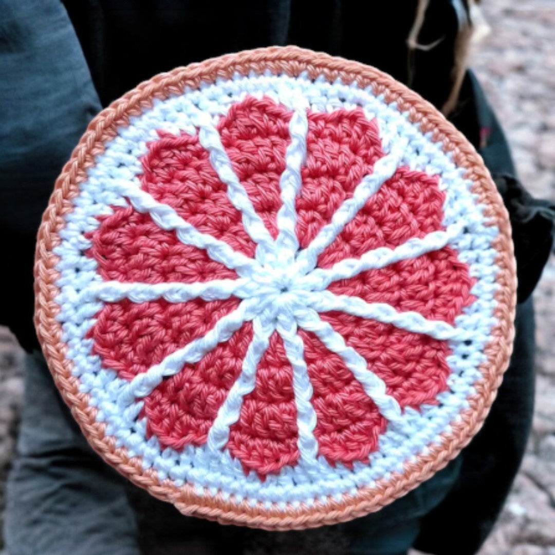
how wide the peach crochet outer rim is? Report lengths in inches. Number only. 6.3
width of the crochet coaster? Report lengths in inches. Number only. 6.3
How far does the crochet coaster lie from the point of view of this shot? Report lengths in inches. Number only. 12.7
